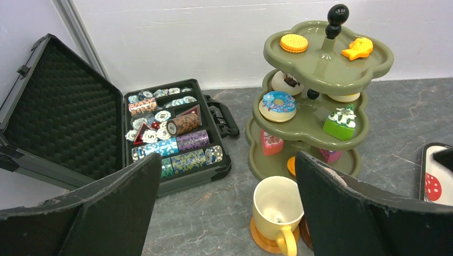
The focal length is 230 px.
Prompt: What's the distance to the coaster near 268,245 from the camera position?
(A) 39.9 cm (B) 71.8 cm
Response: A

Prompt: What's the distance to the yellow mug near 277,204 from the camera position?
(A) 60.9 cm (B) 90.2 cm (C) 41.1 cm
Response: C

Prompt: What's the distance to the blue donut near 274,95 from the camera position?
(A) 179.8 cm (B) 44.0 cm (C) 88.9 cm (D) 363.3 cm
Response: B

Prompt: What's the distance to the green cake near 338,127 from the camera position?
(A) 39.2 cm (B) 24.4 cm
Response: A

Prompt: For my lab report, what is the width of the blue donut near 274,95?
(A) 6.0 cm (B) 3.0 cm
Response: A

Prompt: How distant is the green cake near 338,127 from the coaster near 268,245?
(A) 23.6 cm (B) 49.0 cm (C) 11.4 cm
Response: A

